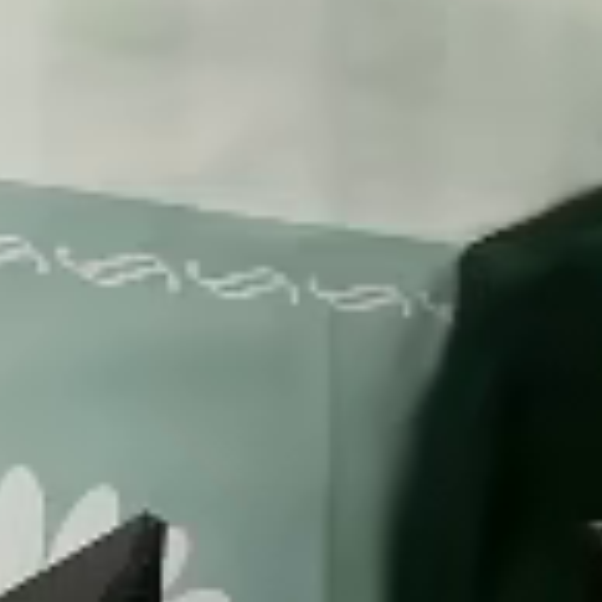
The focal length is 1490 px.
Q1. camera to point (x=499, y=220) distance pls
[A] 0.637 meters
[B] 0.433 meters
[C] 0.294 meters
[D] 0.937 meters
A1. B

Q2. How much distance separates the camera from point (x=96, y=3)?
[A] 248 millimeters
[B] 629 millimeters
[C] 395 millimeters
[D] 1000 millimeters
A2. C

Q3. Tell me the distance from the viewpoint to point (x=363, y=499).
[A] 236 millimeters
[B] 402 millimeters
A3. B

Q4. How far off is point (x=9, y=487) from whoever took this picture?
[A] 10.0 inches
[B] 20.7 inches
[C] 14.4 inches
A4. C

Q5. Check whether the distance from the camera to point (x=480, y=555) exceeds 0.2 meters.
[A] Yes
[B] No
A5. A

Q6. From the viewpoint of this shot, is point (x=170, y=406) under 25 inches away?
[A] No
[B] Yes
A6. B

